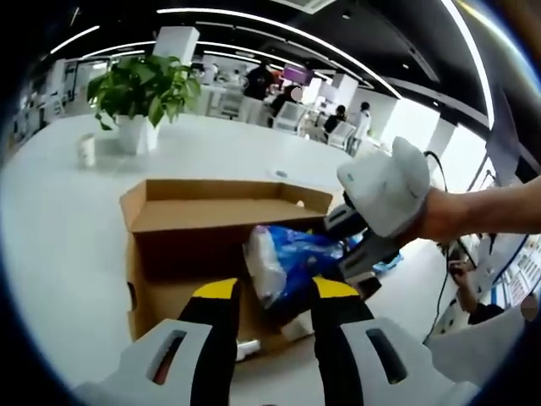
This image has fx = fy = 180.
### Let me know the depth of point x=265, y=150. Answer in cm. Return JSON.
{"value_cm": 69.7}

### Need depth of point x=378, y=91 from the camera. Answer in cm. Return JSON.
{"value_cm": 461.4}

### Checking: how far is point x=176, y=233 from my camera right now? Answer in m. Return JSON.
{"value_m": 0.178}

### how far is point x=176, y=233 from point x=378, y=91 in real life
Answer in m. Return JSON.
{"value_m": 6.927}

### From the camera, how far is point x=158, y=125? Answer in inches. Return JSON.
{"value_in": 17.1}

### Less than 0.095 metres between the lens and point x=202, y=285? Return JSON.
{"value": false}

